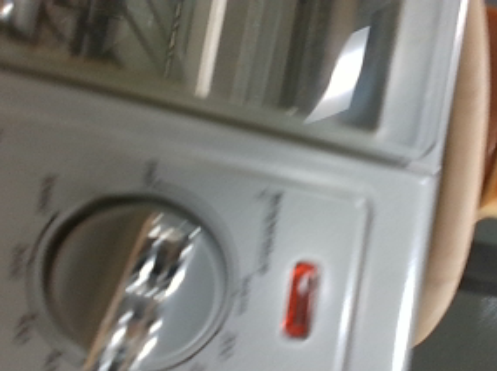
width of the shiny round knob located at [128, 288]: 4 cm
